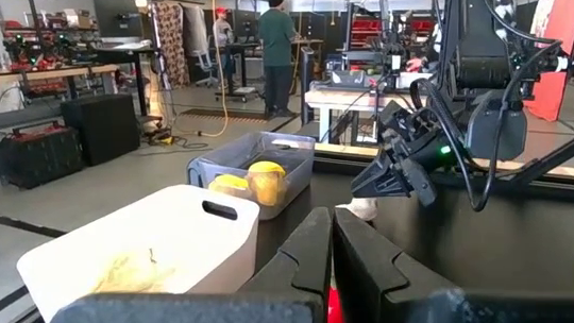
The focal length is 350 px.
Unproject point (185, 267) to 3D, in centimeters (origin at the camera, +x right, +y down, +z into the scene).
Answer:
(-11.3, 11.8, 38.7)

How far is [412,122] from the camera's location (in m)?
0.441

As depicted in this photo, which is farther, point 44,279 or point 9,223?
point 9,223

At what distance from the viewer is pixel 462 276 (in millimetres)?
390

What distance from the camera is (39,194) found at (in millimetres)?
2717

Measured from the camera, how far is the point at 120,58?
3.731 metres

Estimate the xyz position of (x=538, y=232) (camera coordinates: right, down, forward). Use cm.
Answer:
(36.1, 10.2, 47.3)

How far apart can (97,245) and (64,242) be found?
3.2cm

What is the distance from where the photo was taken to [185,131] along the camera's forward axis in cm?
414.2

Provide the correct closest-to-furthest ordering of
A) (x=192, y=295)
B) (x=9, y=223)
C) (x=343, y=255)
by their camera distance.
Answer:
(x=192, y=295)
(x=343, y=255)
(x=9, y=223)

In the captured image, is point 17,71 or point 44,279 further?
point 17,71

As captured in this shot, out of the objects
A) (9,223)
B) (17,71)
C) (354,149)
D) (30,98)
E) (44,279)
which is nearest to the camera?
(44,279)

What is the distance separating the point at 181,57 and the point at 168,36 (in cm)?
32.6

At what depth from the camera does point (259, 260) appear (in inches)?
16.93

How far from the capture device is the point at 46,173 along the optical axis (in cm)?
293.5

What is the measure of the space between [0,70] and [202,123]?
1.978 m

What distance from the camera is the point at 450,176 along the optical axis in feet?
2.045

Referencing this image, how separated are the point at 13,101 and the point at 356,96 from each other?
3345 mm

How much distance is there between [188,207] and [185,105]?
16.036 ft

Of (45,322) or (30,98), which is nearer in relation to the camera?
(45,322)

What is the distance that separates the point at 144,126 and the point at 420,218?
391.8 centimetres

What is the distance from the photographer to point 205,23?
5.040 m

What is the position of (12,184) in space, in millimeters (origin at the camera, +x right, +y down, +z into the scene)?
(-2260, 189, 2906)
